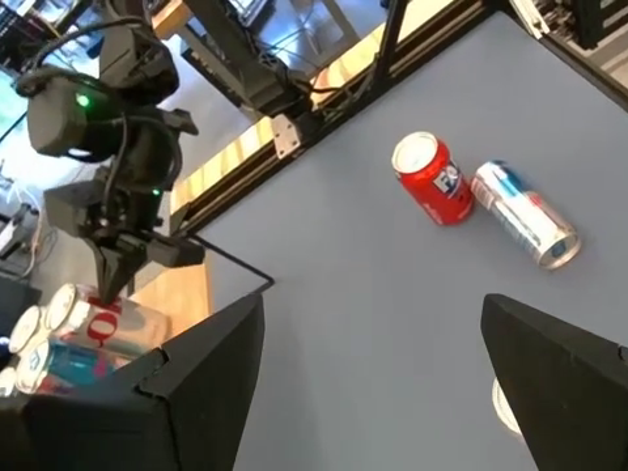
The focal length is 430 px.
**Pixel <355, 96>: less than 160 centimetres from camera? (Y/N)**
Y

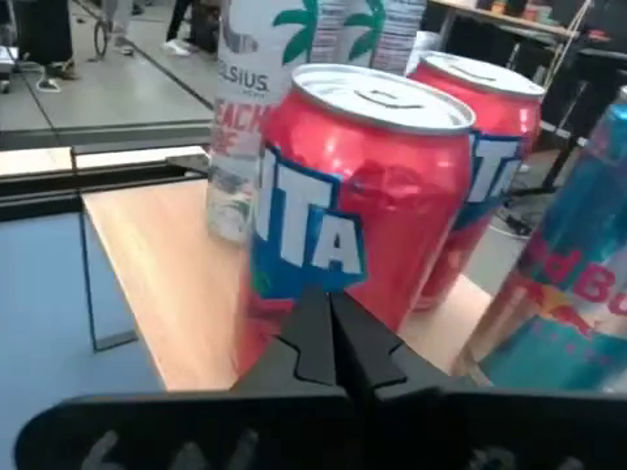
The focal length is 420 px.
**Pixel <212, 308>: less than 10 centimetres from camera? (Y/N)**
N

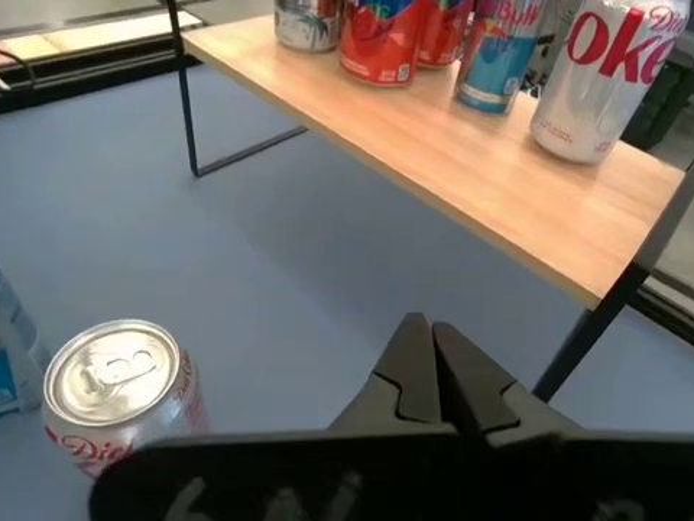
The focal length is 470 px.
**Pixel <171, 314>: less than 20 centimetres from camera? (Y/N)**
N

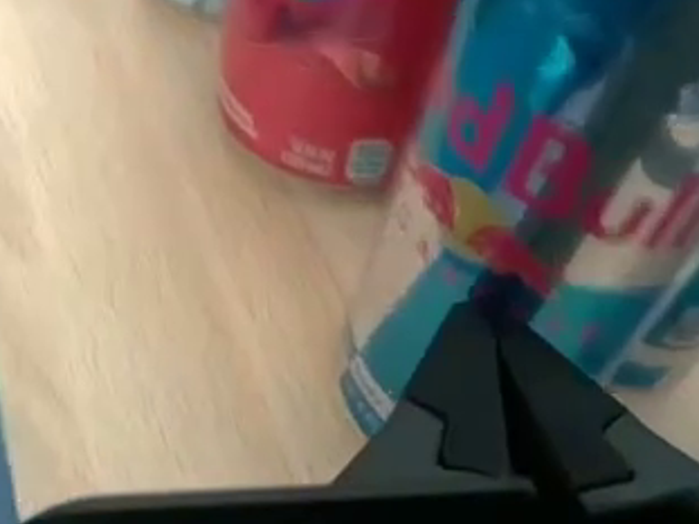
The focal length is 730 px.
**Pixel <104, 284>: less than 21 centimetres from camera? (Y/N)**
Y

